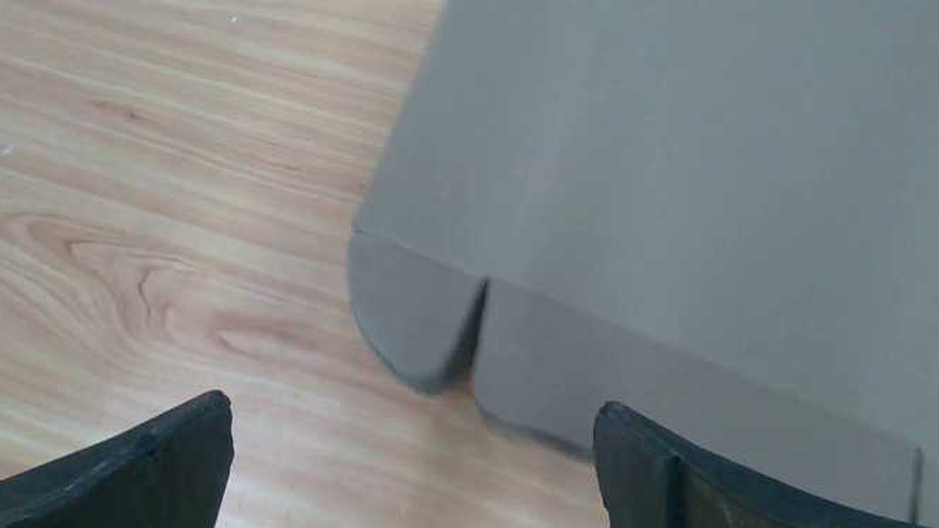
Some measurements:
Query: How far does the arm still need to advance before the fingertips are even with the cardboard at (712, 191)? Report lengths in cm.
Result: around 12.3 cm
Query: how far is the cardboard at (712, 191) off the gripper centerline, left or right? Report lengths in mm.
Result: 120 mm to the right
